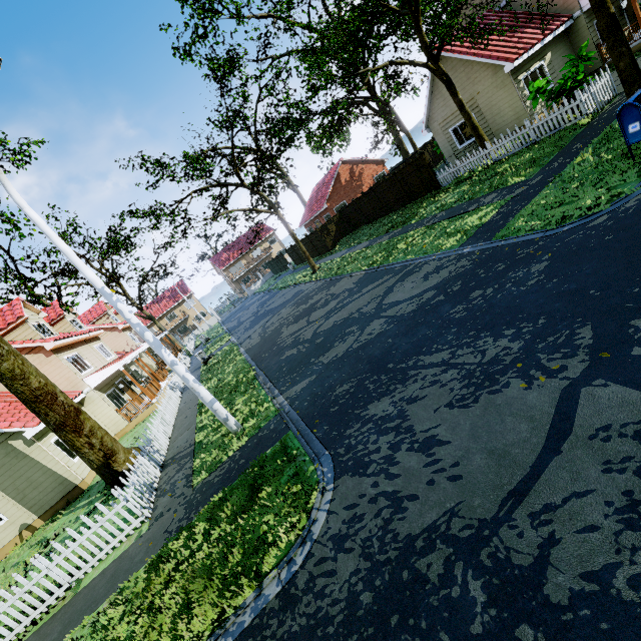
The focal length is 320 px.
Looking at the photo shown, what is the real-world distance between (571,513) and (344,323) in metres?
8.44

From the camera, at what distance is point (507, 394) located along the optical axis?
13.9ft

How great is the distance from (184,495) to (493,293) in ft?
27.3

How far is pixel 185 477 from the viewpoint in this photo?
27.6ft

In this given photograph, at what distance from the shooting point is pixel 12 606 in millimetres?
8242

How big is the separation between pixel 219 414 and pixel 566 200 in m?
10.1

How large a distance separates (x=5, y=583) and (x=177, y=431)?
6323 mm

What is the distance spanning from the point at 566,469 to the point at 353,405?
373cm

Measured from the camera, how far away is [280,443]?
6.80 meters

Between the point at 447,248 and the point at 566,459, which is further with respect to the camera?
the point at 447,248

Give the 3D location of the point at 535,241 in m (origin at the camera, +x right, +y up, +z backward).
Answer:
(4.82, 1.76, -7.18)

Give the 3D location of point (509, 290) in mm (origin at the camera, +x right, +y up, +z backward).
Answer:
(3666, 574, -6223)

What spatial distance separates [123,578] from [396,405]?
6.40 m

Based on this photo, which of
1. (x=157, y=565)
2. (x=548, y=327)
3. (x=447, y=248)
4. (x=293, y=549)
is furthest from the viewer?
(x=447, y=248)

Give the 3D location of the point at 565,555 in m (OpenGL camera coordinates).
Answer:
(1.98, -1.90, -2.59)

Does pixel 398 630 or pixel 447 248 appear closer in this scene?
pixel 398 630

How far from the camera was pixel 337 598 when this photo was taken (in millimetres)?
3455

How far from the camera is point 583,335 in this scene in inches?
168

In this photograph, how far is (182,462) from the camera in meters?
9.38

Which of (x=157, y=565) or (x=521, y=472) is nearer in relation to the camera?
(x=521, y=472)

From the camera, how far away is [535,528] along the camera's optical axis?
286 centimetres

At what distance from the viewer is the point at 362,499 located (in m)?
4.33

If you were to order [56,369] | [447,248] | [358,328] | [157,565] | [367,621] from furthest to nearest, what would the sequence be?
[56,369]
[447,248]
[358,328]
[157,565]
[367,621]
